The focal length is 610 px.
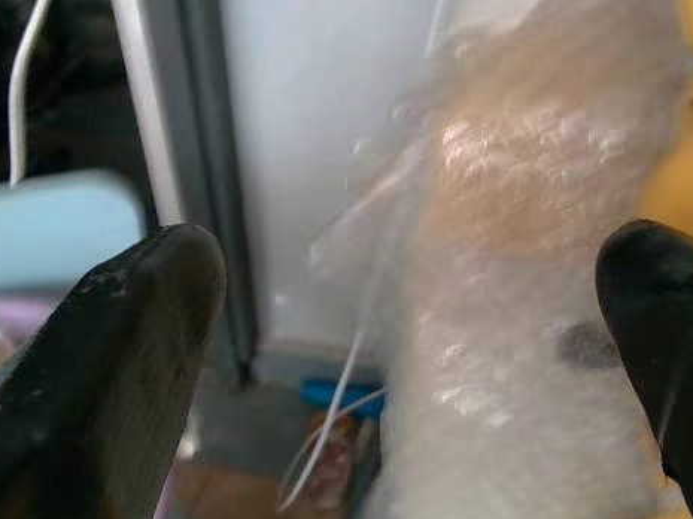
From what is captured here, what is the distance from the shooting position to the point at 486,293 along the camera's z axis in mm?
227

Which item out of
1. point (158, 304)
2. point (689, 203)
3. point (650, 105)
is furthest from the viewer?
point (650, 105)

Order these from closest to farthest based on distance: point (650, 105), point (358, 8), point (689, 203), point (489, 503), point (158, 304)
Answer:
point (158, 304) → point (689, 203) → point (650, 105) → point (489, 503) → point (358, 8)

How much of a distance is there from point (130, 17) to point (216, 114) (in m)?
0.17

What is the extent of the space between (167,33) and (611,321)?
74.2 centimetres

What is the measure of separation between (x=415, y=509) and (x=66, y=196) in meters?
0.34

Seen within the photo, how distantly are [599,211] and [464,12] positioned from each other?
0.10m

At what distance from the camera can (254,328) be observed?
1012 mm

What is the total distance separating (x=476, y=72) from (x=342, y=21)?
0.56 metres

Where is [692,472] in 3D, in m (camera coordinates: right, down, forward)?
(0.044, 0.027, 0.076)

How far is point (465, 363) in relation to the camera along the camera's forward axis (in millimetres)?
245

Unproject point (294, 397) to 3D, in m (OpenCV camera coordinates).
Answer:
(-0.085, 0.227, 1.025)

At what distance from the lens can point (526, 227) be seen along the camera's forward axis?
209mm

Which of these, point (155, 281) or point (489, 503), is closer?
point (155, 281)

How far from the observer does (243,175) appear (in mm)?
877

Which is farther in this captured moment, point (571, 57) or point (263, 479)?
point (263, 479)

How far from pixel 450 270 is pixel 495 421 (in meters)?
0.07

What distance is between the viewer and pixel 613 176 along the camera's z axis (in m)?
0.19

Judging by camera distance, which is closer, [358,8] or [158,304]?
[158,304]

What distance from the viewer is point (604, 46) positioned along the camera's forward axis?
19.7cm

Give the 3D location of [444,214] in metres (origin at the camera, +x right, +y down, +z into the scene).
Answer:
(0.036, -0.017, 0.222)

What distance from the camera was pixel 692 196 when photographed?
10.8cm

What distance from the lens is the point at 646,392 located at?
8.6cm
